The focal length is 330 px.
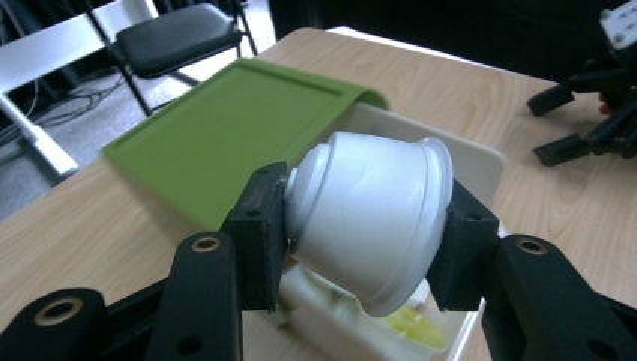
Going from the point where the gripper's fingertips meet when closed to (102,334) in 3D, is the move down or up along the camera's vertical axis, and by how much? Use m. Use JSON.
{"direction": "down", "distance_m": 0.020}

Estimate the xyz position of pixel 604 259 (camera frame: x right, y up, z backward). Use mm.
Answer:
(225, -62, -255)

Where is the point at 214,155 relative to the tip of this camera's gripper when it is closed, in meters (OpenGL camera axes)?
(-0.073, 0.023, -0.084)

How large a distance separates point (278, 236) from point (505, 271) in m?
0.05

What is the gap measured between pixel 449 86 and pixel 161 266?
40.1cm

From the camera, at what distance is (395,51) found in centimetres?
50.8

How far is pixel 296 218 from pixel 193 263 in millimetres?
27

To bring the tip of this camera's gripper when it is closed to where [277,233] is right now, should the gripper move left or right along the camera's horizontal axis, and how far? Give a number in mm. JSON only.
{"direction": "left", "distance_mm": 20}

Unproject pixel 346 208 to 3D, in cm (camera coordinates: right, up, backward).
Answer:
(0.6, -0.6, -7.7)

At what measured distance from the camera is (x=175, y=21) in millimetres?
1155

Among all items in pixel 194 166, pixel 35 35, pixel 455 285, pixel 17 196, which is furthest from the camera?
pixel 35 35

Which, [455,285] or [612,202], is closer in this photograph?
[455,285]

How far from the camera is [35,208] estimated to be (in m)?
0.36

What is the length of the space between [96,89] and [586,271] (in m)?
2.16

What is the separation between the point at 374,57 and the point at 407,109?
0.14 m

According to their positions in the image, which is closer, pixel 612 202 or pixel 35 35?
pixel 612 202

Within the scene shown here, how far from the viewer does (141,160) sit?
8.02 inches

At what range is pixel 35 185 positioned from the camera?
1.29 meters

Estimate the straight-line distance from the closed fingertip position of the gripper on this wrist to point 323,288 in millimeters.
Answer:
112

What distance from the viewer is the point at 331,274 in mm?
81

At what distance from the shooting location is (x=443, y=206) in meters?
0.08

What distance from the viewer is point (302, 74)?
0.24 m

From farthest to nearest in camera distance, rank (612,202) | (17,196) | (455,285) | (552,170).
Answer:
(17,196) → (552,170) → (612,202) → (455,285)

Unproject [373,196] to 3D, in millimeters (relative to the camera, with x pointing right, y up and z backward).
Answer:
(13, -4, -77)

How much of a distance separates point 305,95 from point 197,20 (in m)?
1.12

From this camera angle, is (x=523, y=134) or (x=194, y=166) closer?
(x=194, y=166)

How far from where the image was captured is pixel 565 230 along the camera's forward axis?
27.5 cm
